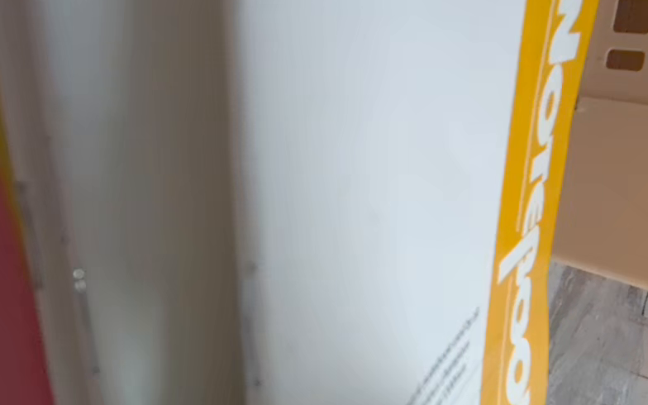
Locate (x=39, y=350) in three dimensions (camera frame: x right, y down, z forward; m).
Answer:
(-0.034, 0.017, 0.071)

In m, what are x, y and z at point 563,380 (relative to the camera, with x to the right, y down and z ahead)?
(0.168, 0.117, 0.367)

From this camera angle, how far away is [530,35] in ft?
0.371

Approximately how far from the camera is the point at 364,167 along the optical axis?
7.3cm

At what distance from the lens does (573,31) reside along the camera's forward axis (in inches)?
5.44

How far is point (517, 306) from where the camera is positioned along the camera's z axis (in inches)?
5.40

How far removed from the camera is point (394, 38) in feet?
0.237

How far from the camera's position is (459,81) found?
90mm

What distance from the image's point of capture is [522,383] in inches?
6.01

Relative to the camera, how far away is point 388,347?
0.086m

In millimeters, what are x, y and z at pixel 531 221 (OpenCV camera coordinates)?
(53, 5, 135)

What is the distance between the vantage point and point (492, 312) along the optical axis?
0.399ft

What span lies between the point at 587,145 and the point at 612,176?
0.053 feet
